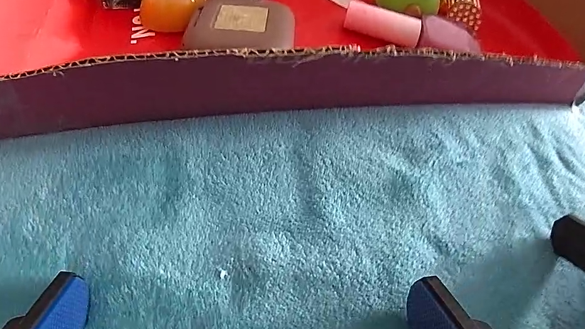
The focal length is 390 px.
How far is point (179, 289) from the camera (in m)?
0.112
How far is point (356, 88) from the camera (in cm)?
14.8
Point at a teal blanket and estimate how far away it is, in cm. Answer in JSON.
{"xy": [249, 220], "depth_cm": 12.9}
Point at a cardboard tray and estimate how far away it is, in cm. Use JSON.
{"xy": [249, 81], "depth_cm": 13.3}
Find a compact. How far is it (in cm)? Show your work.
Position in the image: (239, 23)
Edges: (189, 23), (294, 24)
Apparent size = sqrt((294 - 189)^2 + (24 - 23)^2) = 105 px
Actual size ≈ 4.7 cm
Depth = focal length * actual size / apparent size = 390 * 4.7 / 105 = 17.5 cm
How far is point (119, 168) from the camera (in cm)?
13.8
